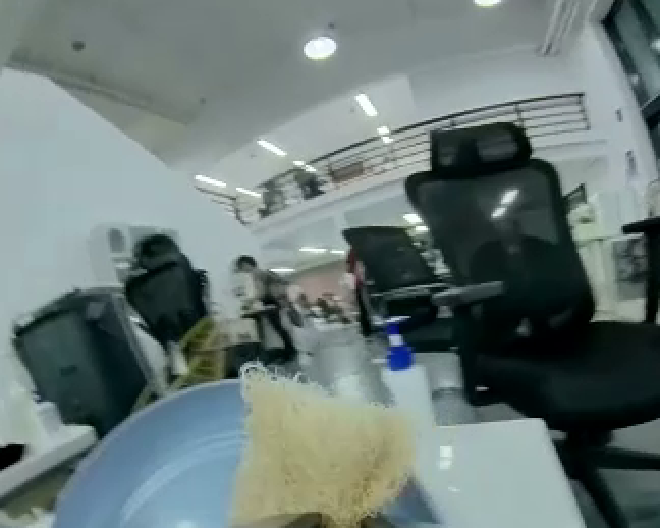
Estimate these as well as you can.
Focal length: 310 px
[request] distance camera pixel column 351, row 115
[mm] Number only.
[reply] 6074
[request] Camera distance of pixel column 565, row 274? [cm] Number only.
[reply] 79.0
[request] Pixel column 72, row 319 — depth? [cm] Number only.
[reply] 122.8
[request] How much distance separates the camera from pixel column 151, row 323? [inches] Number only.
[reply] 56.7
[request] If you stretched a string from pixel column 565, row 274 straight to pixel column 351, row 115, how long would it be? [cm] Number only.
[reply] 603.2
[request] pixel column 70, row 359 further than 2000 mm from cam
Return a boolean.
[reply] false
